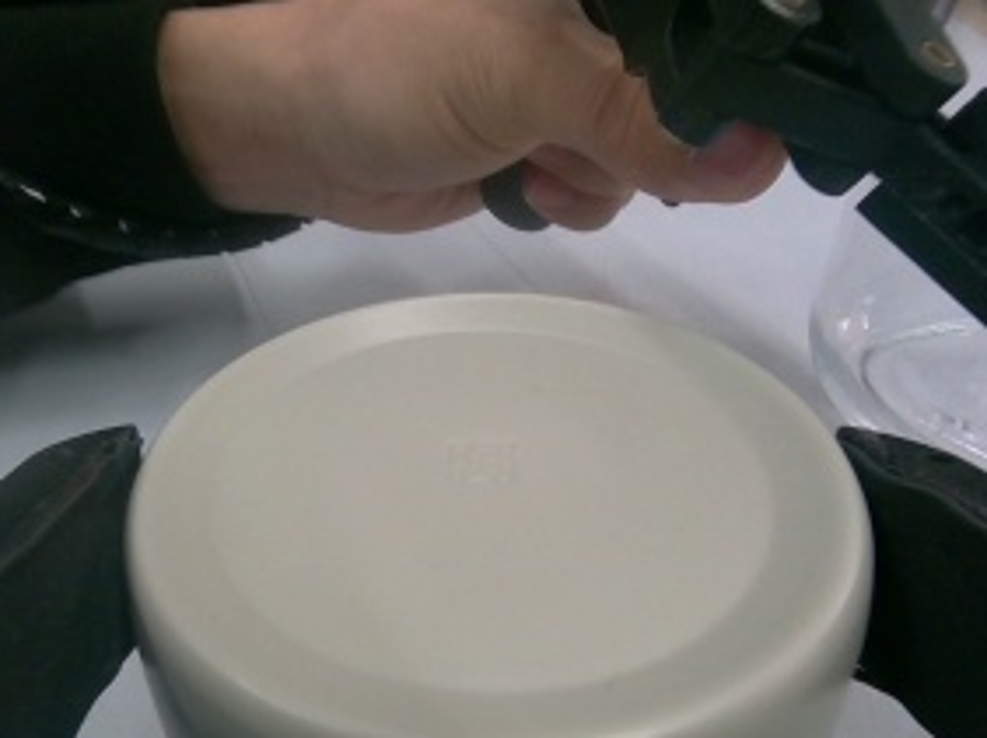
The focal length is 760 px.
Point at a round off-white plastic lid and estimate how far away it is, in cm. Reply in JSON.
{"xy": [502, 568], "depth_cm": 7.2}
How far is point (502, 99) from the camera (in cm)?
15.4
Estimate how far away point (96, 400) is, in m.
0.24
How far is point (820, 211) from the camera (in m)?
0.30
